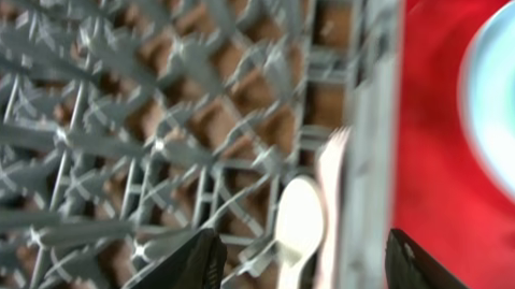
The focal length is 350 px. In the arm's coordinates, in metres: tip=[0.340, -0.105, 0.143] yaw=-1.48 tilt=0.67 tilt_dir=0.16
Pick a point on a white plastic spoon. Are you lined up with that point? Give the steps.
White plastic spoon: pixel (300, 224)
Going straight down, the gripper lands at: (313, 219)
Error right in the image: about -0.008 m
Error up in the image: about -0.002 m
Image right, in the arm's axes = (cos(yaw), sin(yaw)) = (cos(-1.48), sin(-1.48)) = (0.091, -0.996)
Image up, in the arm's axes = (-sin(yaw), cos(yaw)) = (0.996, 0.091)
Move = error right * image right + error up * image up = -0.008 * (0.091, -0.996) + (-0.002) * (0.996, 0.091) = (-0.003, 0.008) m
Target = tip + move = (0.340, -0.105) + (-0.003, 0.008) = (0.337, -0.097) m
Distance to move = sqrt((-0.003)^2 + 0.008^2) = 0.009 m
Lined up (within 0.02 m)? 0.009 < 0.02, so yes
